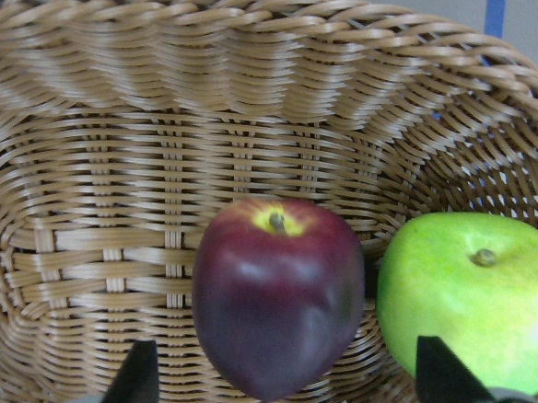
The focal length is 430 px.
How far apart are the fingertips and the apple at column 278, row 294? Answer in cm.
Distance from the claw tips to the apple at column 278, row 294 is estimated at 1.9 centimeters.
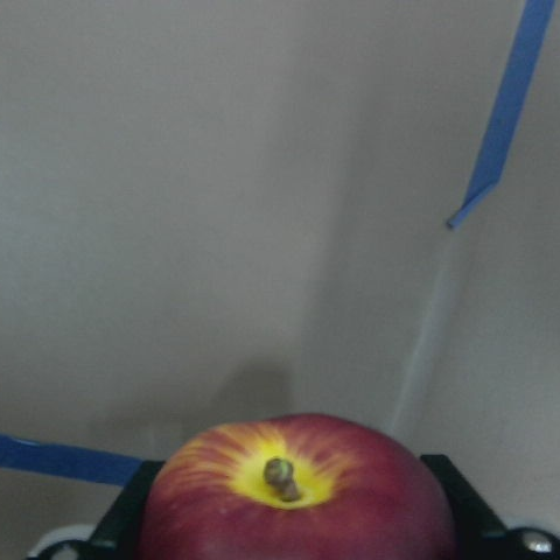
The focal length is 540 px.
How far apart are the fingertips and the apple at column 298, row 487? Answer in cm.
Distance from the claw tips to the apple at column 298, row 487 is estimated at 3.3 centimeters.
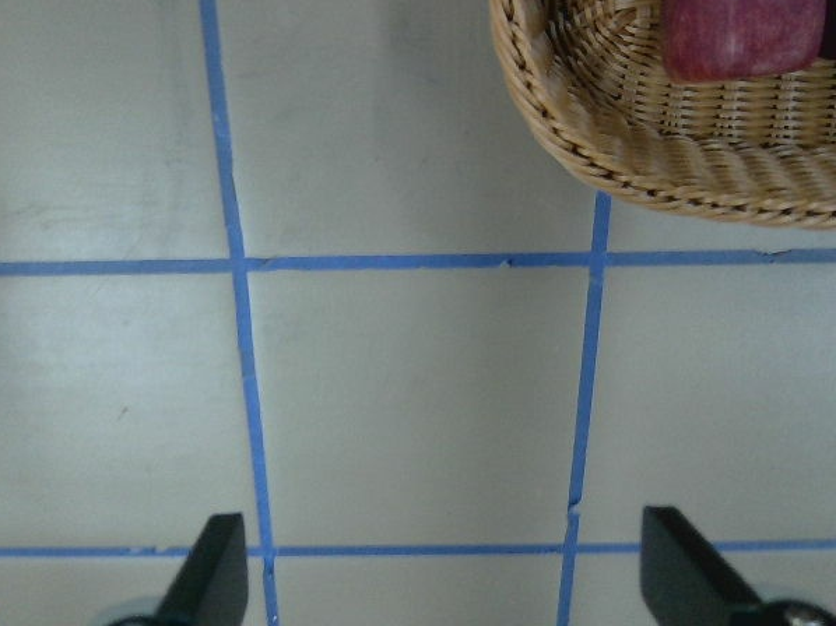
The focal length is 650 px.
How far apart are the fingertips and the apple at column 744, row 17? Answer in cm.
Distance from the claw tips to the apple at column 744, row 17 is estimated at 30.2 centimeters.
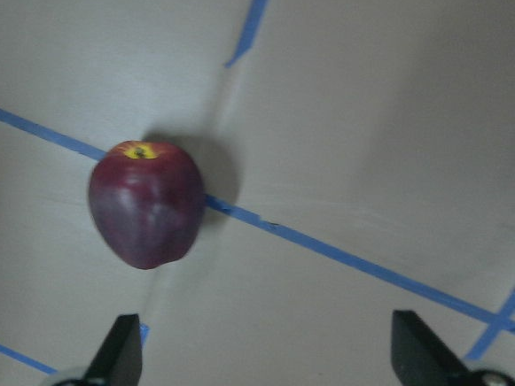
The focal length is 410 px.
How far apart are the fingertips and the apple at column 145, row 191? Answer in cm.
Distance from the claw tips to the apple at column 145, row 191 is estimated at 12.7 centimeters.
